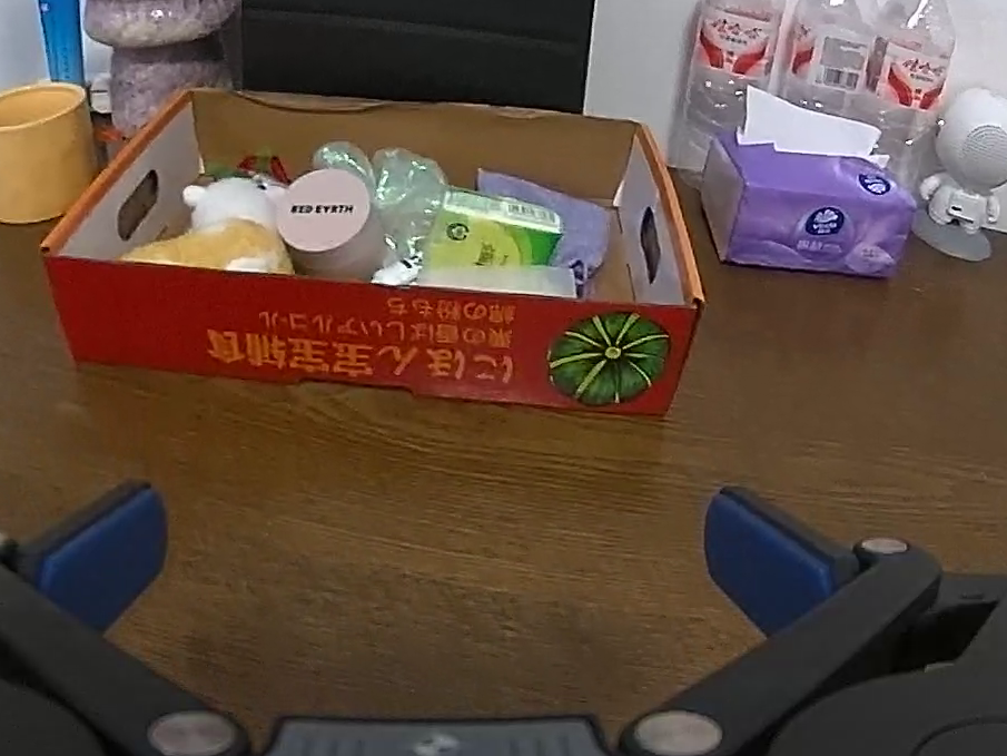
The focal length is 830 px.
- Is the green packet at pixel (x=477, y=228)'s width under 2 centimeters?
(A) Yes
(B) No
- B
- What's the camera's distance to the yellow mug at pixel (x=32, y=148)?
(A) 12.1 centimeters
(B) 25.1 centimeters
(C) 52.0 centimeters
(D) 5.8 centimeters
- C
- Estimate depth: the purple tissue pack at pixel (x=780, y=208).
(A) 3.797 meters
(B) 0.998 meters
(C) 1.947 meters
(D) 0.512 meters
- D
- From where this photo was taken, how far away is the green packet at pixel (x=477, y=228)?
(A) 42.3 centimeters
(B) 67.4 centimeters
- A
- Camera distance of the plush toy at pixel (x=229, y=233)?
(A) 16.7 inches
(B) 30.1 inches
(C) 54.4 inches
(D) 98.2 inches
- A
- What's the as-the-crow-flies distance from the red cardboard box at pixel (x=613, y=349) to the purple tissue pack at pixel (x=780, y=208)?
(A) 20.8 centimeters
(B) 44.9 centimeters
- A
